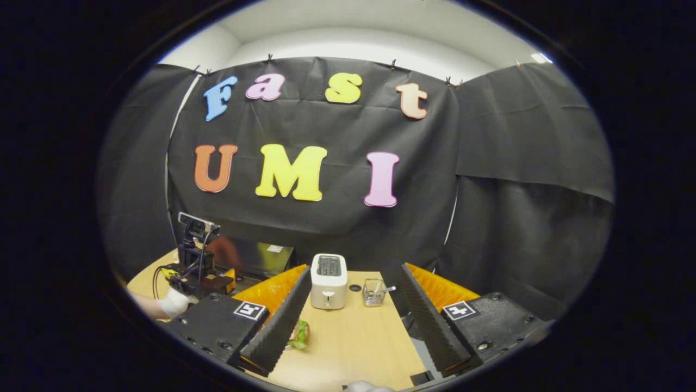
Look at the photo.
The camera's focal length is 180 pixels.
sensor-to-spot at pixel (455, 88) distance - 81.8 centimetres
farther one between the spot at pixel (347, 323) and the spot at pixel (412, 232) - the spot at pixel (412, 232)
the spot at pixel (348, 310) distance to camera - 50.4 centimetres
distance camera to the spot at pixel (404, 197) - 86.9 centimetres
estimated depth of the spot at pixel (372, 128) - 82.6 centimetres
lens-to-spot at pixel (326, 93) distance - 79.5 centimetres
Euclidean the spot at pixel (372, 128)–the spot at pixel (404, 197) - 43.4 centimetres
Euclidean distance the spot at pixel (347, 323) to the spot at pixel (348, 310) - 7.4 centimetres
